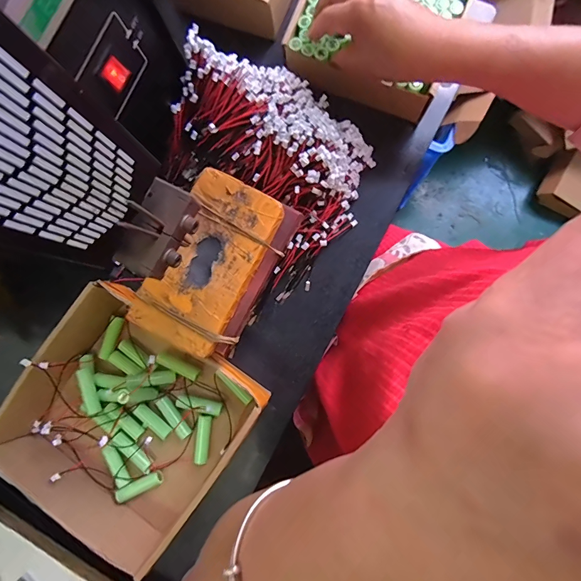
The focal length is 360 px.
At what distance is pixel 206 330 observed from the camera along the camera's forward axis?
0.305 m

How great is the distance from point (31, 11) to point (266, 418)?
14.73 inches

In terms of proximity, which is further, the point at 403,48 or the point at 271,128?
the point at 271,128

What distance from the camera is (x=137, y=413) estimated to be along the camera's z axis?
0.385 m

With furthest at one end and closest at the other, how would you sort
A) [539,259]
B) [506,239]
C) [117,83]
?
1. [506,239]
2. [117,83]
3. [539,259]

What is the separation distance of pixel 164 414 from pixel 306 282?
210 mm

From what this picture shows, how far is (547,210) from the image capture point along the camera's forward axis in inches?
44.85

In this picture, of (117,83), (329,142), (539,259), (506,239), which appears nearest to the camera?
(539,259)

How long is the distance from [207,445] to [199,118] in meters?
0.341

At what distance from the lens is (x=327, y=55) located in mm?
369

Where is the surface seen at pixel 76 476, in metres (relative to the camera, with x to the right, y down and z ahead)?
(-0.225, 0.196, 0.381)

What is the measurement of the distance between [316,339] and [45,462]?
1.010 feet

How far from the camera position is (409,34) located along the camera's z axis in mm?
296

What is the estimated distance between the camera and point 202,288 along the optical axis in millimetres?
307

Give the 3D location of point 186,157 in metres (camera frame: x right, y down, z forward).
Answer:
(-0.111, -0.141, 0.384)

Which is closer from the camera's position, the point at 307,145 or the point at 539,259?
the point at 539,259

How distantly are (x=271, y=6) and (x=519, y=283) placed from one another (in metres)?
0.447

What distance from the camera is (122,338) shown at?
0.400 m

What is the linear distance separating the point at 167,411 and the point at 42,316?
0.625 ft

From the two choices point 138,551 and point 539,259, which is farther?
point 138,551

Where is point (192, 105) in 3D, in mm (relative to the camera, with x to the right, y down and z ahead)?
(-100, -188, 370)

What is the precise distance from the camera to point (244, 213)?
1.018 feet

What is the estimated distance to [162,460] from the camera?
0.395 m
